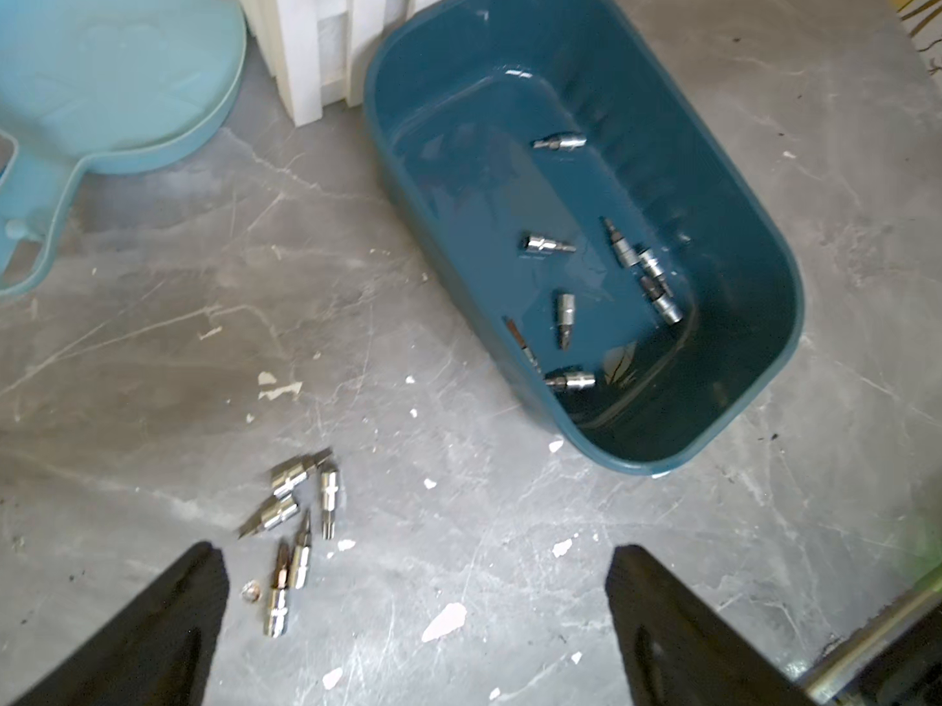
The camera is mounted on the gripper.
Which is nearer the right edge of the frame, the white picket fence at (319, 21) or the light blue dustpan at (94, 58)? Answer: the white picket fence
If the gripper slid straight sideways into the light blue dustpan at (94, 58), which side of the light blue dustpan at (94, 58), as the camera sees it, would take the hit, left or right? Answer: right
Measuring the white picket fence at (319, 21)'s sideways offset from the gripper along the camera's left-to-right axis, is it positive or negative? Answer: negative
